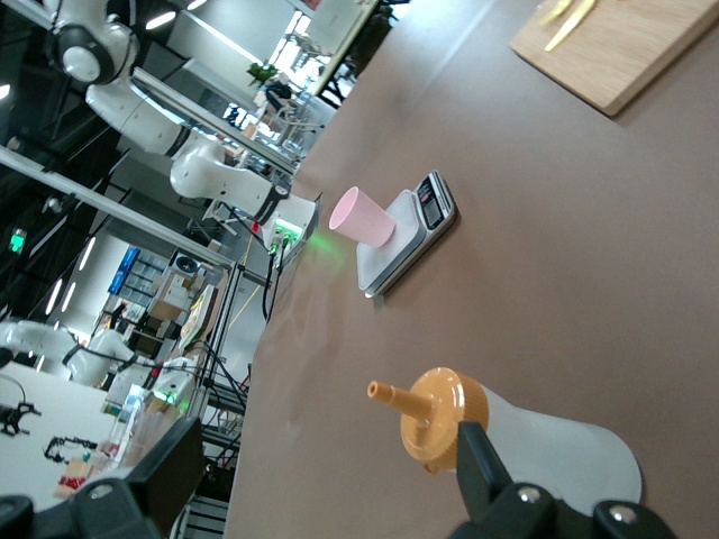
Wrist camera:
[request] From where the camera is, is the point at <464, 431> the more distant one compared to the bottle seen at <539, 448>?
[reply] Nope.
